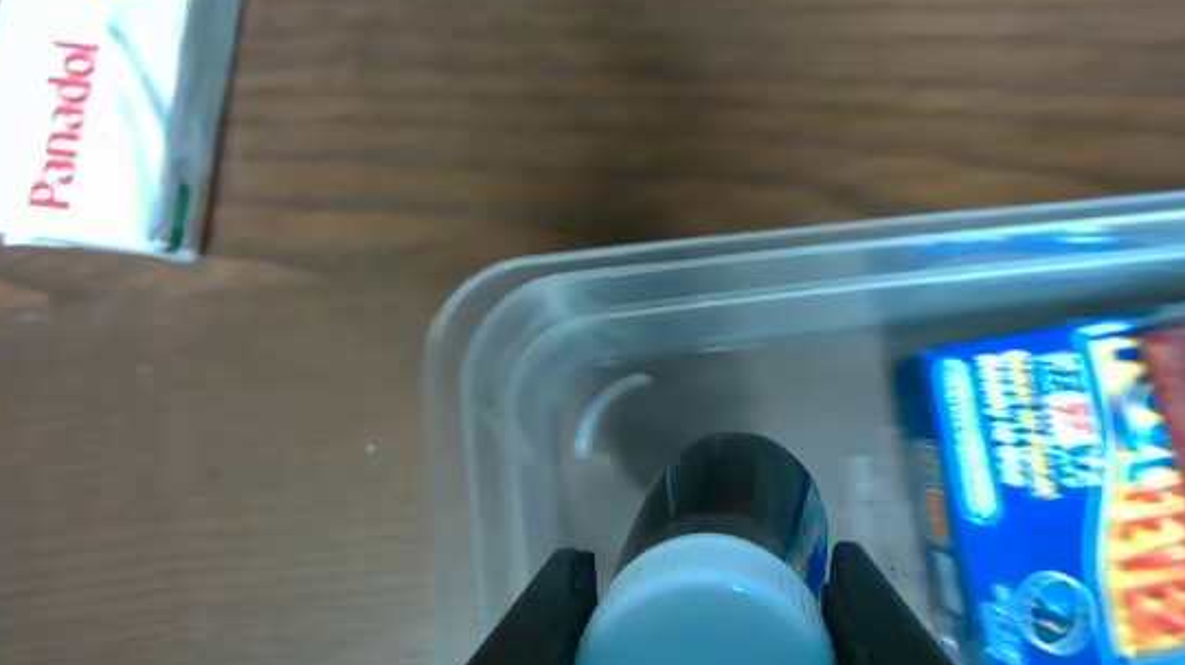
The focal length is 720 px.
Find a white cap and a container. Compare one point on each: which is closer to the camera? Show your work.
White cap: at (707, 644), depth ≈ 7.4 cm
Container: at (615, 352), depth ≈ 22.5 cm
Depths: 7.4 < 22.5
Closer to the camera: white cap
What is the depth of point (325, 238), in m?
0.221
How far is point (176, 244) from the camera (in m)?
0.202
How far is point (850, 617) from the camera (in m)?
0.074
